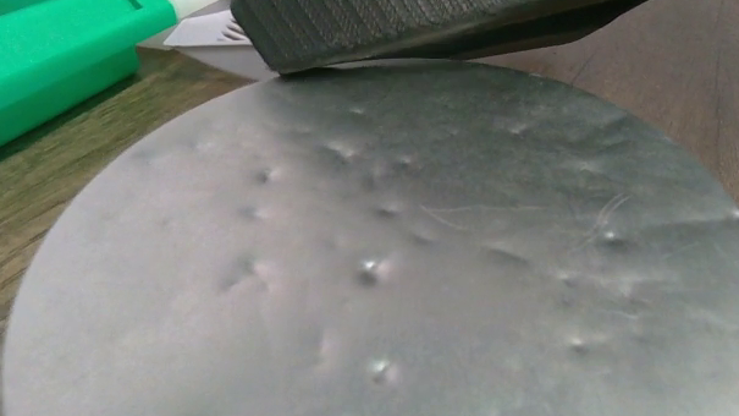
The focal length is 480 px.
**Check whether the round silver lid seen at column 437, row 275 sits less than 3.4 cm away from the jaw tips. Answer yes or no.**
No.

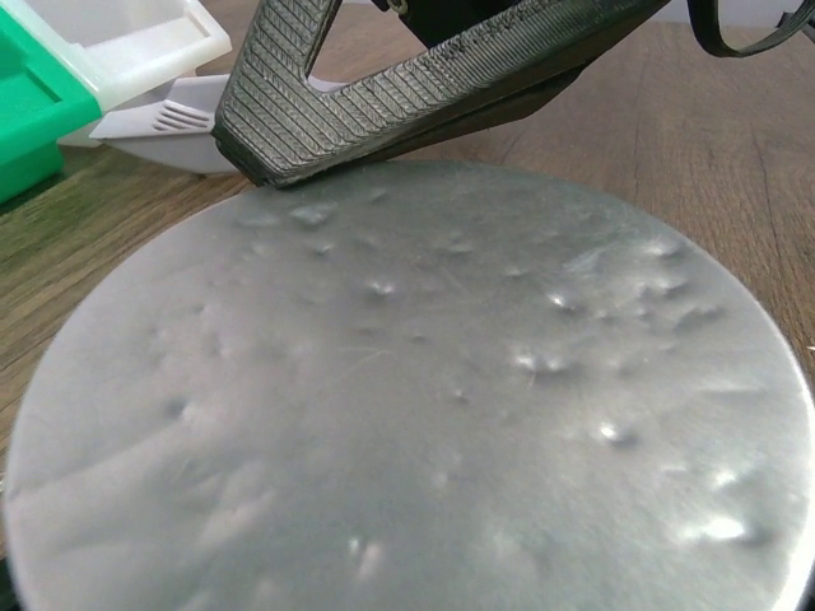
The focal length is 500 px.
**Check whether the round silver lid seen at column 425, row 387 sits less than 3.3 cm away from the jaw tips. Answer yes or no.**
No.

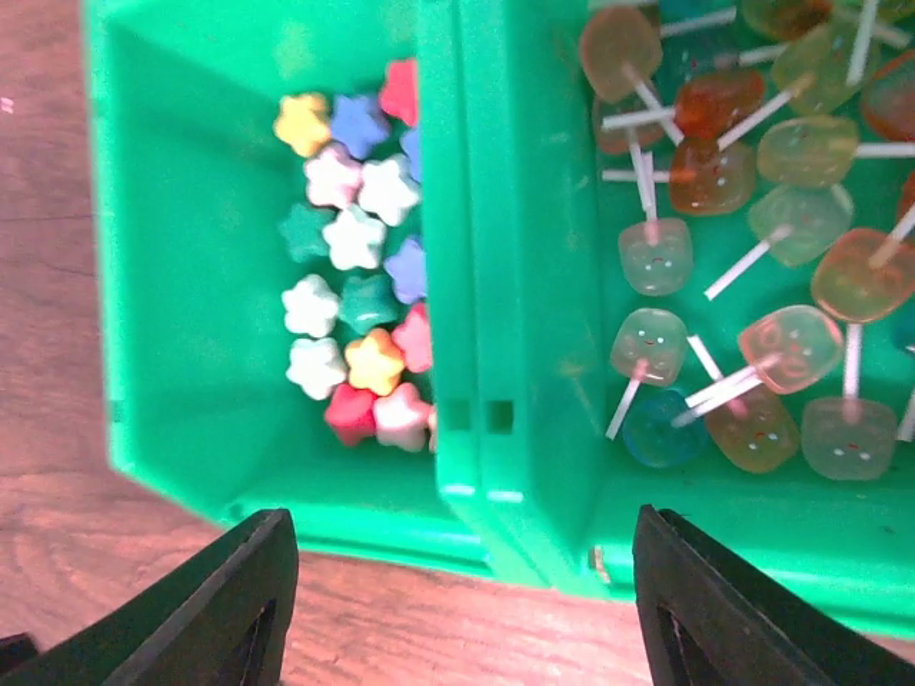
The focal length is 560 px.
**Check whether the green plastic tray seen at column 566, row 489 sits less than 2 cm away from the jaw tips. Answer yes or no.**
No.

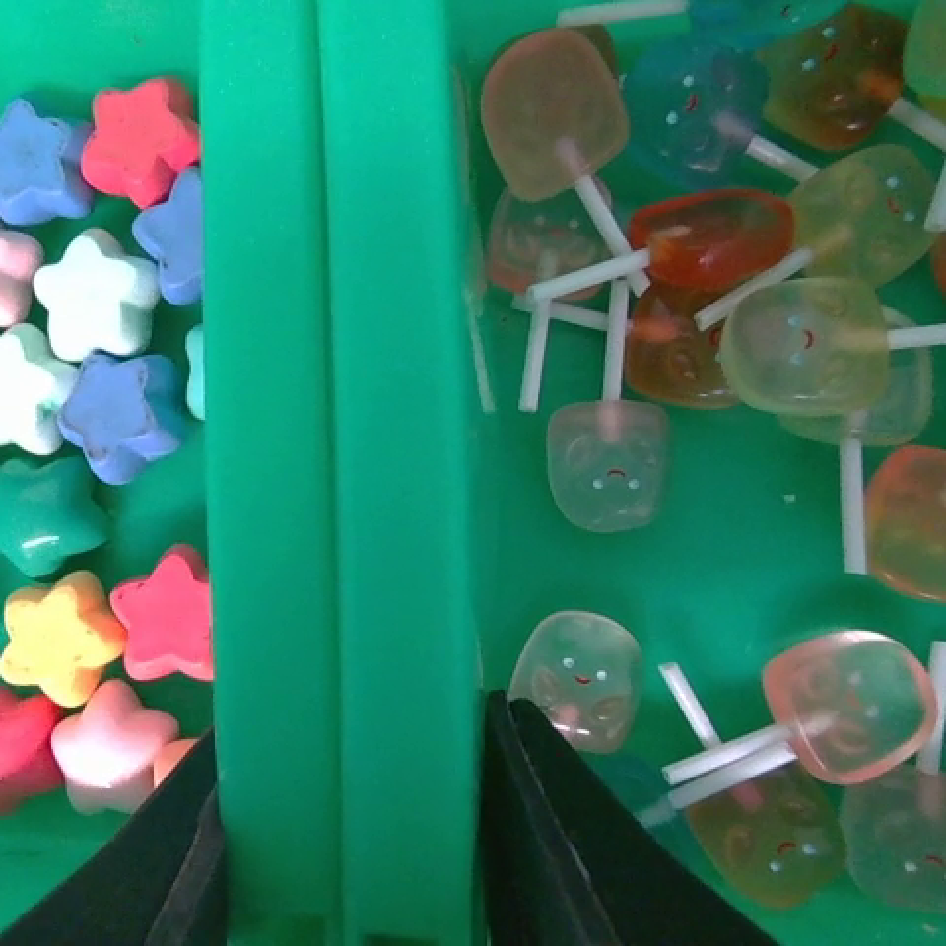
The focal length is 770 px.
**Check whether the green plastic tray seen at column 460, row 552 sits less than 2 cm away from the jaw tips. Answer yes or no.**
No.

